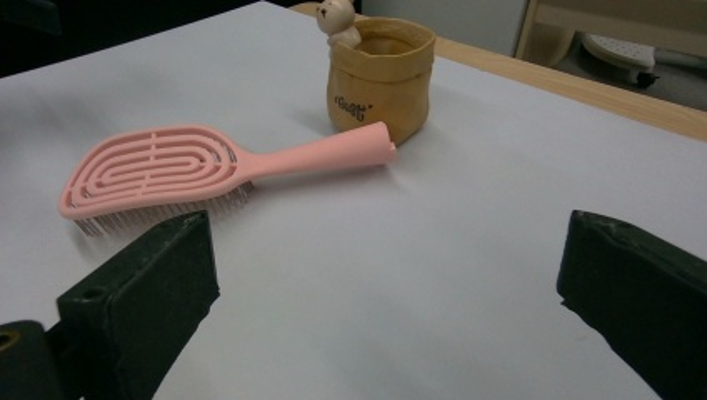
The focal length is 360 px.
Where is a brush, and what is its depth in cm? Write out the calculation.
Position in the image: (155, 174)
Edges: (61, 195), (386, 130)
Size in pixels = √((386 - 61)² + (195 - 130)²) = 331 px
Actual size ≈ 21.4 cm
Distance from the camera = focal length × actual size / size in pixels = 360 × 21.4 / 331 = 23.3 cm
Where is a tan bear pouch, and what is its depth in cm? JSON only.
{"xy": [379, 70], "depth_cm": 24.4}
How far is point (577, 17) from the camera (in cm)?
119.5
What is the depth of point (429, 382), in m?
0.164
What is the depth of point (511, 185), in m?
0.255
